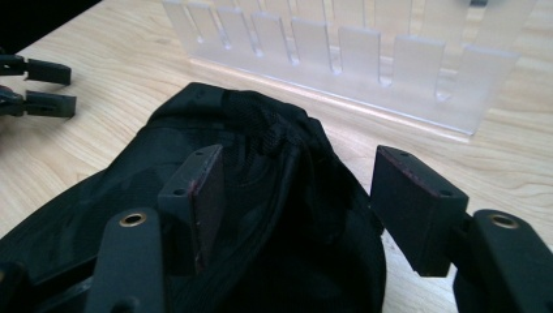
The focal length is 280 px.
> Which is farther out, point (406, 241) or point (223, 80)? Tell me briefly.
Probably point (223, 80).
> depth from camera for point (311, 65)
Tell me briefly.
Maybe 235 millimeters.
> How far is point (48, 125) from where the picture was taken? Answer in a sentence.
I'd estimate 298 millimeters.
> camera to point (384, 69) distance pls
Tell me briefly.
Close to 200 millimeters.
> Which object, point (530, 102) or point (210, 38), has more distance to the camera? Answer in a sentence.
That's point (210, 38).
> Can you measure point (223, 80) to point (406, 241)? Tell me briefly.
approx 248 millimeters
> Measure the straight-line distance from point (384, 69) to point (530, 102). Tell me briefly.
Straight line: 112 millimeters.
